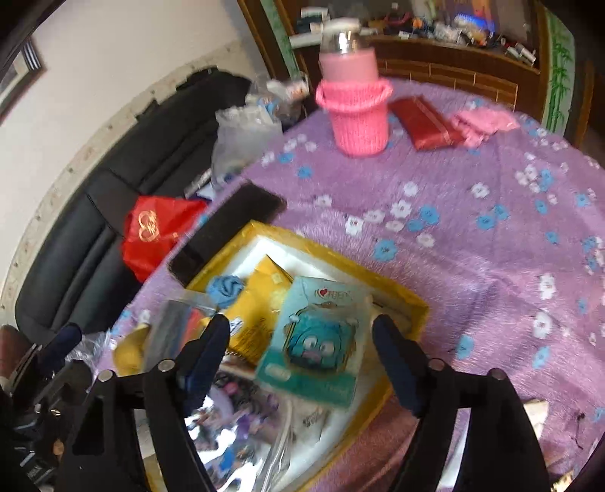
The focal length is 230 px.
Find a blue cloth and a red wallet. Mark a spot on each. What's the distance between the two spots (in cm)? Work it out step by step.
Blue cloth: at (226, 288), depth ≈ 19.2 cm
Red wallet: at (425, 121), depth ≈ 27.1 cm
Offset across the image ≈ 34.0 cm
Depth offset = 27.1 - 19.2 = 7.9 cm
Straight-line distance = sqrt(offset across the image^2 + depth offset^2) = sqrt(34.0^2 + 7.9^2) = 34.9 cm
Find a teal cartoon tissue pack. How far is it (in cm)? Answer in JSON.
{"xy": [318, 337], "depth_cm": 12.0}
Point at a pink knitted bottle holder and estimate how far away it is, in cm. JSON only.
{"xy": [357, 114], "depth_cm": 23.5}
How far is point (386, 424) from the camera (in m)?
0.13
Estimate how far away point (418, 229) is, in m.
0.21
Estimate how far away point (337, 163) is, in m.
0.29
